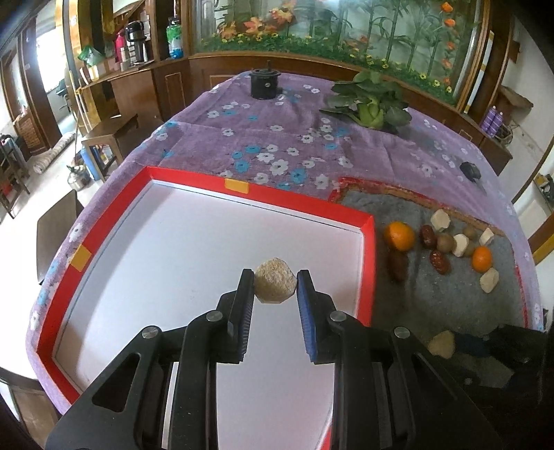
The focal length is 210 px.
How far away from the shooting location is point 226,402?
0.109 m

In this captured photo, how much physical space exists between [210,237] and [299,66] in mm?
1188

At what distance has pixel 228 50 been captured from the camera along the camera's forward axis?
927 millimetres

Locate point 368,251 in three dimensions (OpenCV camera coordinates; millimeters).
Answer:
(79, 22, 168)

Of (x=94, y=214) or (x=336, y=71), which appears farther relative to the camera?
(x=336, y=71)

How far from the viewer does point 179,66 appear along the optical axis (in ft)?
3.109

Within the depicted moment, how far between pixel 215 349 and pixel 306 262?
0.125m

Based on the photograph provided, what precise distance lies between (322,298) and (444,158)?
47.8 centimetres

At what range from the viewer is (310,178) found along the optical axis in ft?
0.830

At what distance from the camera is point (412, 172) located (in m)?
0.287

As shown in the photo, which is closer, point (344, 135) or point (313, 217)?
point (313, 217)

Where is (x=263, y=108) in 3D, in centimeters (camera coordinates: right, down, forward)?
(-2.2, -23.1, 37.3)

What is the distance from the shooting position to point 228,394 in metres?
0.113

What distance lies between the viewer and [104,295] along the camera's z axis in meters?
0.145

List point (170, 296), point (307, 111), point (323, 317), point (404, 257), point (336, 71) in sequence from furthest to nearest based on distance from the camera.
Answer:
point (336, 71) → point (307, 111) → point (404, 257) → point (170, 296) → point (323, 317)

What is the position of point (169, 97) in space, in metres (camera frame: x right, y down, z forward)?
(-0.688, -0.845, 1.085)

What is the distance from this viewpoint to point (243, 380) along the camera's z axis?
0.121m

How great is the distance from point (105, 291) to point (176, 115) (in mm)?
327

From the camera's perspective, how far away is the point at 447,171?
11.04 inches

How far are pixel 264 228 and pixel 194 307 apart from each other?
95 millimetres

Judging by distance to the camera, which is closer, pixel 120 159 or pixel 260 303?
pixel 260 303

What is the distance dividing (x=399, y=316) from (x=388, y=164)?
0.231 meters

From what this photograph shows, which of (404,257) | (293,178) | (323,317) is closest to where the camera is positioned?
(323,317)
